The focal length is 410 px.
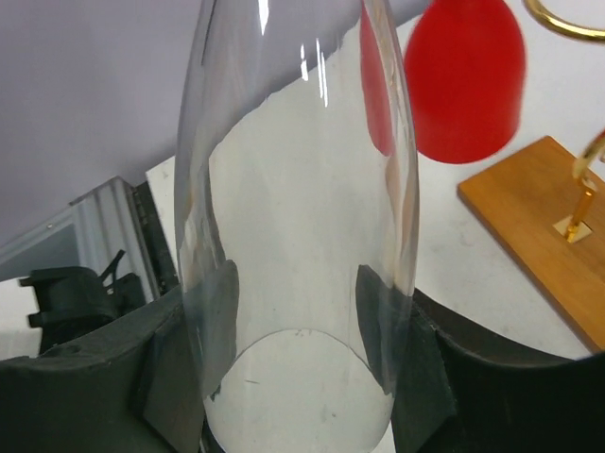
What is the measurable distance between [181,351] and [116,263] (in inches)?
20.11

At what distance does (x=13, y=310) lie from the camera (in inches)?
13.79

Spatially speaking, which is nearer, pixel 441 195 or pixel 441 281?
pixel 441 281

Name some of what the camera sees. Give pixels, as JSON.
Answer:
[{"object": "wine glass", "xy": [296, 189]}]

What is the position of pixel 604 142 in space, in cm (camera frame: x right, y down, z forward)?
(20.7, -5.8, 27.6)

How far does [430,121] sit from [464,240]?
21.7cm

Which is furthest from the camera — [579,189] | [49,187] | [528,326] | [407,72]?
[49,187]

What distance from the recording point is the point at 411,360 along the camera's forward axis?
10.6 centimetres

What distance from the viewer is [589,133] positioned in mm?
465

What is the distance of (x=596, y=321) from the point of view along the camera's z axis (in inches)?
13.98

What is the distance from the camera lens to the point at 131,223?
603 millimetres

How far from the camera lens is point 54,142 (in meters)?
0.569

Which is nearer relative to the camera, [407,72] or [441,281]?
[407,72]

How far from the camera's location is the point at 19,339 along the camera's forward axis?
0.345 metres

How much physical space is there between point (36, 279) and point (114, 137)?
0.947 feet

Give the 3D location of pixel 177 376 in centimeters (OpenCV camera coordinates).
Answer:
(-3.1, 3.7, 10.2)

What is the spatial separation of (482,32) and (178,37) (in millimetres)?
430

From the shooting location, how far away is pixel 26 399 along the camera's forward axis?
48mm
